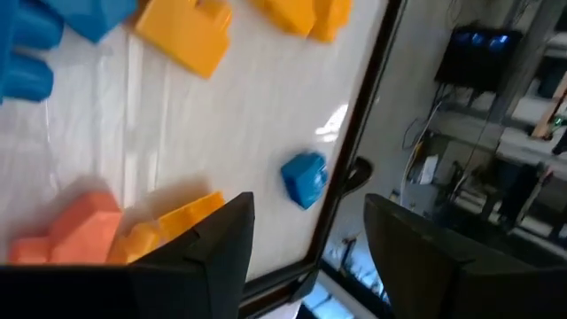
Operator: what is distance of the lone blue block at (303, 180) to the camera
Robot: Estimated at 0.368 meters.
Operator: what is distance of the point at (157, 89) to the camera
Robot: Estimated at 0.237 meters.
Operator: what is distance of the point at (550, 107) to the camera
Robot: Estimated at 2.197 meters.
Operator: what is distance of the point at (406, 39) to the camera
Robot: Estimated at 2.027 meters.
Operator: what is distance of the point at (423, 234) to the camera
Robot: Estimated at 0.072 meters.
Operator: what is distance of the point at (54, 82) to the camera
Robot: Estimated at 0.192 meters.
